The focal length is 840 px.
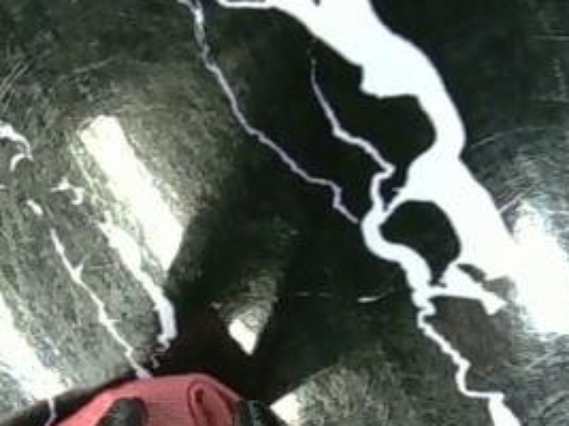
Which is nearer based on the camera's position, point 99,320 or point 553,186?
point 553,186

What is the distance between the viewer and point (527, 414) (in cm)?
14.4

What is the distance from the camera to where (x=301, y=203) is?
0.13 m

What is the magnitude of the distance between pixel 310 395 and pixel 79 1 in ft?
0.25

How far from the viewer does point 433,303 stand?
0.448 ft

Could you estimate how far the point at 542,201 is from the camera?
0.13 m

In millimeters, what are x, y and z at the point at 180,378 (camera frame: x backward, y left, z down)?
(-149, 19, 30)

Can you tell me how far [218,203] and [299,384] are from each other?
3.7 centimetres

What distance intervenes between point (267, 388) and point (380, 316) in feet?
0.09

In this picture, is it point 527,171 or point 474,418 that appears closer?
point 527,171

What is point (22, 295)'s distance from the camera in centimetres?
14.7

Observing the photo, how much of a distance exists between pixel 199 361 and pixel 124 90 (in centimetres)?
5.1

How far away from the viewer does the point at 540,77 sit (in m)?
0.12

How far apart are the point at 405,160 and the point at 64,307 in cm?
6.5

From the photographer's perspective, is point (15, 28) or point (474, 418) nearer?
point (15, 28)

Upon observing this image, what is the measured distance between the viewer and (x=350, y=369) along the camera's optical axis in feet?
0.47

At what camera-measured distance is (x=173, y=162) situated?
0.13 meters

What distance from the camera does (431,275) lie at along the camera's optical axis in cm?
13.4

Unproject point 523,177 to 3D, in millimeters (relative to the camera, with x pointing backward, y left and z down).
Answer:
(-125, -34, -5)

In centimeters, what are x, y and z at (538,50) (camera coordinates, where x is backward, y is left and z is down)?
(-11.7, -3.3, -2.1)
